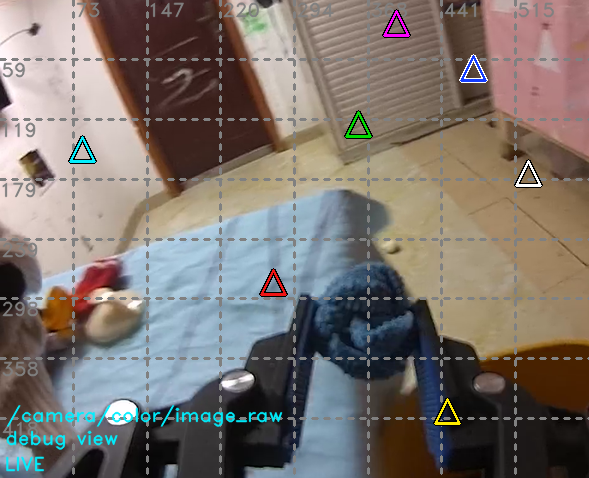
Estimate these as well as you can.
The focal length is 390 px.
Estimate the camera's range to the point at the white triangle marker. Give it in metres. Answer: about 1.43 metres
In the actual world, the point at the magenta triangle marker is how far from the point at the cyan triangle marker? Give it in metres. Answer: about 2.01 metres
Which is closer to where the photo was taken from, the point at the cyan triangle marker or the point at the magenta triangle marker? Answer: the point at the magenta triangle marker
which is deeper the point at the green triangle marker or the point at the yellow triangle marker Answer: the point at the green triangle marker
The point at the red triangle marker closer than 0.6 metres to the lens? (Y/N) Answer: Y
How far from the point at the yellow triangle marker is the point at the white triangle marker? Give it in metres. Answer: about 1.70 metres
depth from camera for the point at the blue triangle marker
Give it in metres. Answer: about 1.91 metres
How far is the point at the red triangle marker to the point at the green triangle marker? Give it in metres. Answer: about 1.87 metres
